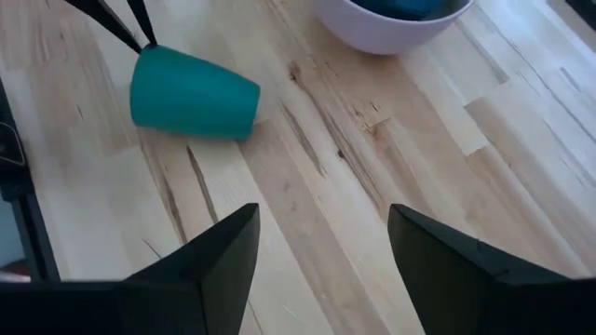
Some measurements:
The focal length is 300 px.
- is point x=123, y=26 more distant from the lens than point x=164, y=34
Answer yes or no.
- no
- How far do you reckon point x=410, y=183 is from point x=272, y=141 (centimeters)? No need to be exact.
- 15cm
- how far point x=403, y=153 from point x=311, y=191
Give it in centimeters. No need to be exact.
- 11cm
